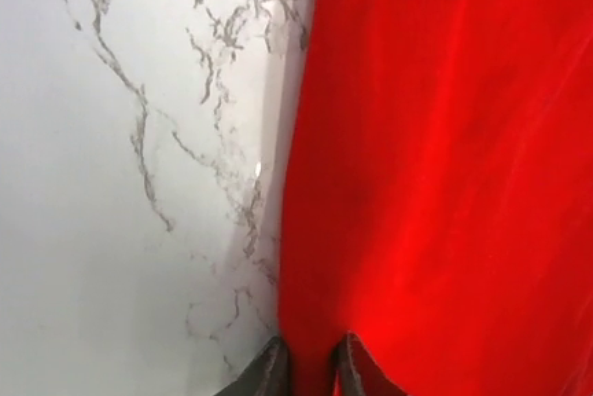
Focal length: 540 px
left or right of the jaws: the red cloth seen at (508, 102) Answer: right
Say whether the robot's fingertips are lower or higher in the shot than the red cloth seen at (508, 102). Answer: lower
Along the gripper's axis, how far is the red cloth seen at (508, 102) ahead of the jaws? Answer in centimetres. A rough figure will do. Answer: 7
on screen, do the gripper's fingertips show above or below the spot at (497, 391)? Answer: above
